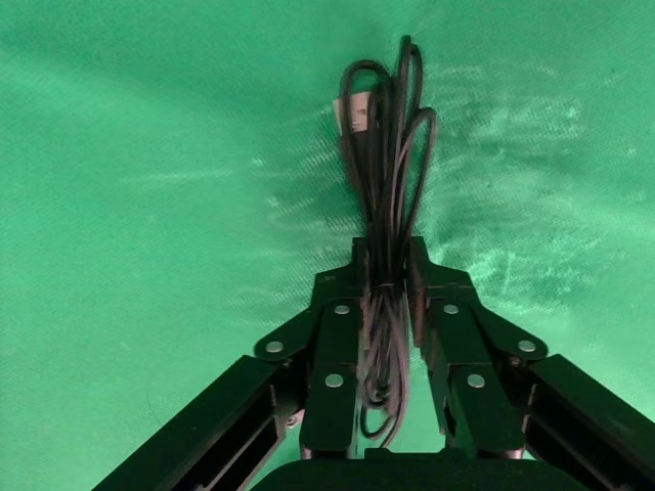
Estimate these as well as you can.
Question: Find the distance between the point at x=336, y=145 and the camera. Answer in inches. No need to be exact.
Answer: 6 in

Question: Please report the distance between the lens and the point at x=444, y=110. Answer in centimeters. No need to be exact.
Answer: 16 cm

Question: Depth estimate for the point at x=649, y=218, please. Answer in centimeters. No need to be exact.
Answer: 18 cm

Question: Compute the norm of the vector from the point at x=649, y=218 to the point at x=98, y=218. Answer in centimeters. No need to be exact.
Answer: 22 cm

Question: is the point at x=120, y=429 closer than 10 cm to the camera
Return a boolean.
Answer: False

